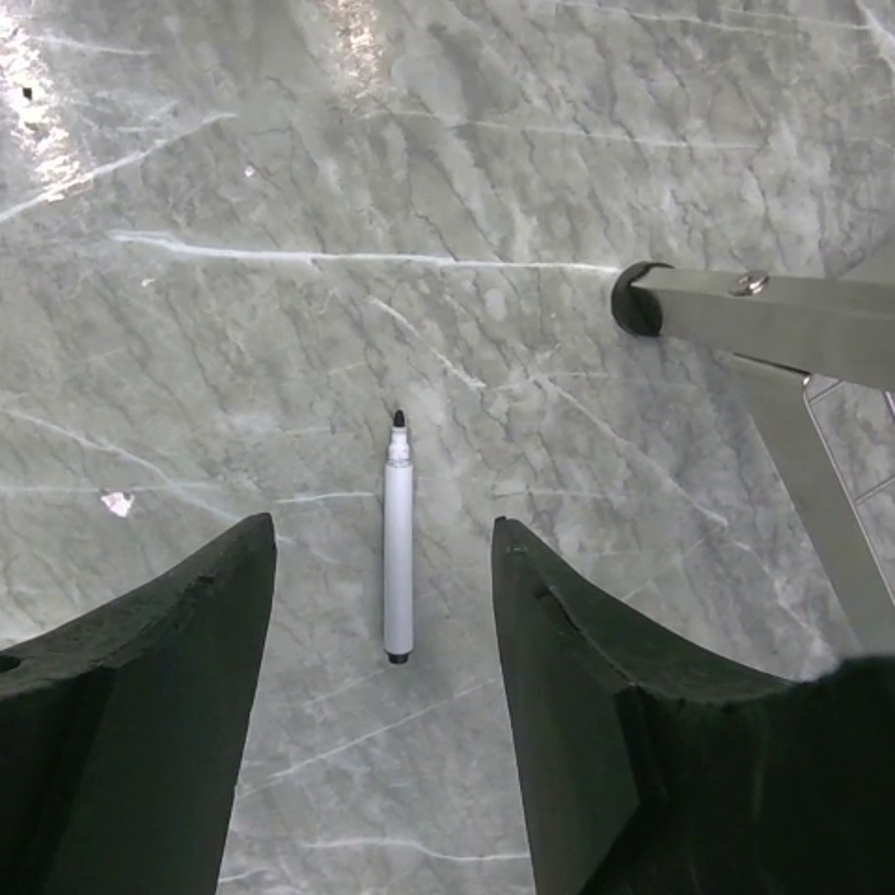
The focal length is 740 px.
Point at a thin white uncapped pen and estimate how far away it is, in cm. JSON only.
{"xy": [399, 569], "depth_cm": 24.7}
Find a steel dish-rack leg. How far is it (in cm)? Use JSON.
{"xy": [802, 325], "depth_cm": 15.5}
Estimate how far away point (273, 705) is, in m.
0.257
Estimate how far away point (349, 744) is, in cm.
26.6
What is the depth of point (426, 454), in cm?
24.0
